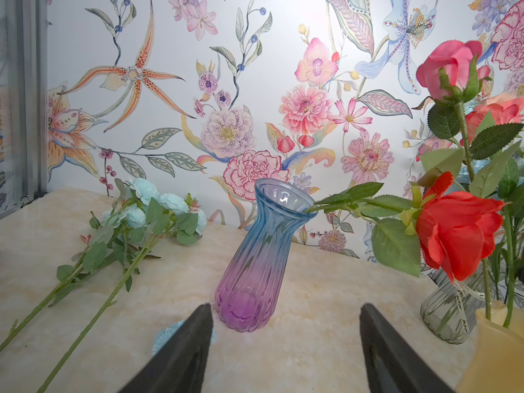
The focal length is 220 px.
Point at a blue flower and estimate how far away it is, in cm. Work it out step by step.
Pixel: (144, 188)
Endpoints: (136, 178), (151, 198)
Size in the image = √((151 − 136)² + (198 − 178)²) = 25 px
Actual size ≈ 4.5 cm
Distance from the camera = focal length × actual size / size in the image = 220 × 4.5 / 25 = 39.6 cm
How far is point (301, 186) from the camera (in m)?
0.590
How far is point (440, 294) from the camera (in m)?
0.536
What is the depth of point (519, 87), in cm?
60.1
